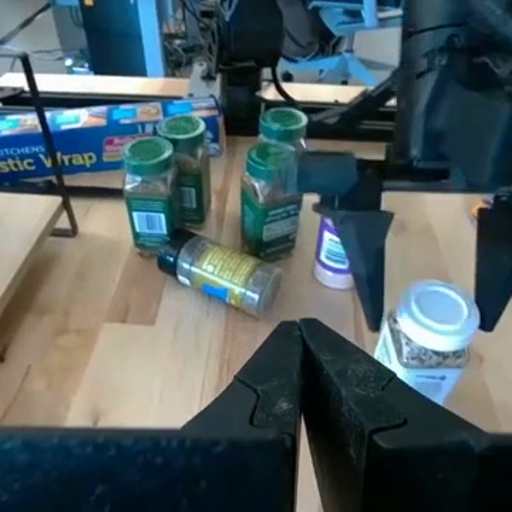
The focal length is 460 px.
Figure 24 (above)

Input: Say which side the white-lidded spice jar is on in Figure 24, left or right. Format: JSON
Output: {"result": "right"}
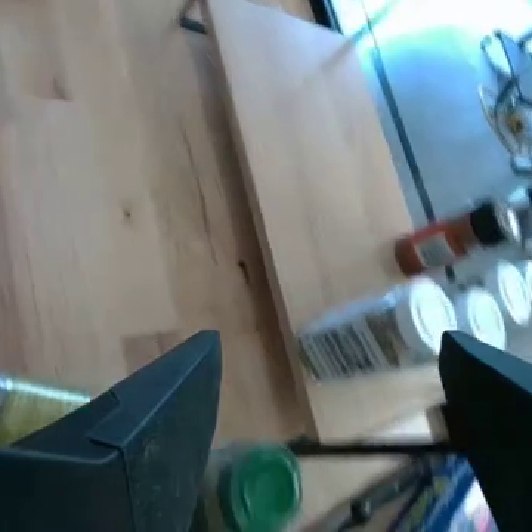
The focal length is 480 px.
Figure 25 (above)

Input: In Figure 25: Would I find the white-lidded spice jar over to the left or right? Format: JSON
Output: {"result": "right"}
